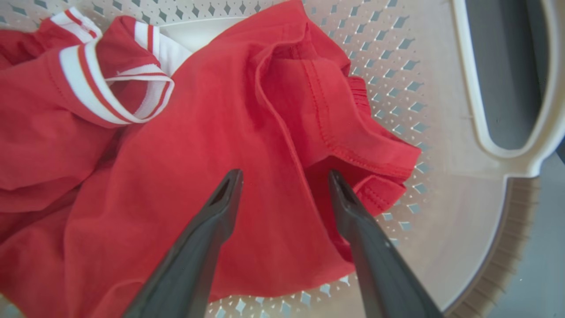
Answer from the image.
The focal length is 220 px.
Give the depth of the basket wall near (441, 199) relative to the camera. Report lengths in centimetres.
12.2 centimeters
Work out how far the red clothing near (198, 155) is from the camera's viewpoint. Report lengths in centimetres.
12.3 centimeters
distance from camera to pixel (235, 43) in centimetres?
13.1 centimeters
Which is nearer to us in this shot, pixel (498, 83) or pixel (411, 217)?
Pixel (411, 217)
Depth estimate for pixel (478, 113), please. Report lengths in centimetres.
10.3 centimeters
